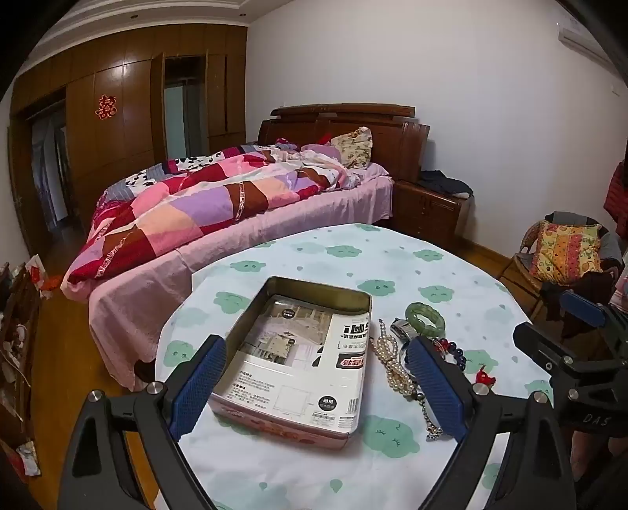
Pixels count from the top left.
Question: how far away is point [194, 266] from the camera in this shot
[millimetres]
Answer: 796 mm

Question: In three-dimensional space, how far apart are point [417, 196] and point [241, 363]? [millimetres]
Answer: 1618 mm

Question: Quick one: depth of point [347, 276]? [millimetres]
Answer: 420 mm

